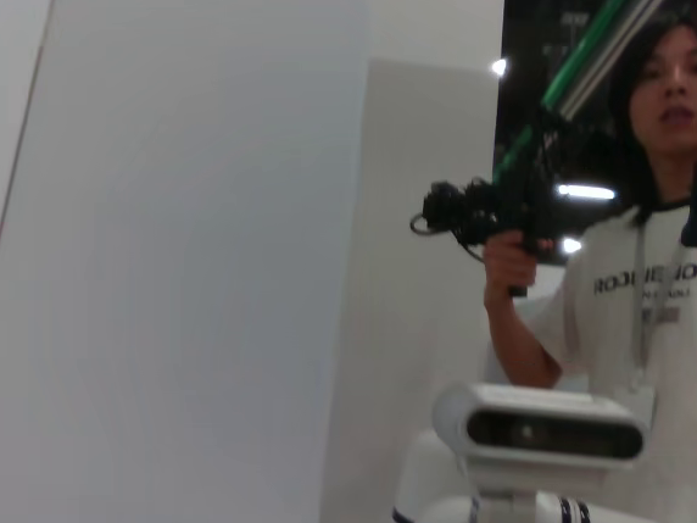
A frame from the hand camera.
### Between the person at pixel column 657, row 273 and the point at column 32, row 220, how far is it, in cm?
80.2 cm

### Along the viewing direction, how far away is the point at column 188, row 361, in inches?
30.2 in

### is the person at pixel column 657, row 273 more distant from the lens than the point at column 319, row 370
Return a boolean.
true

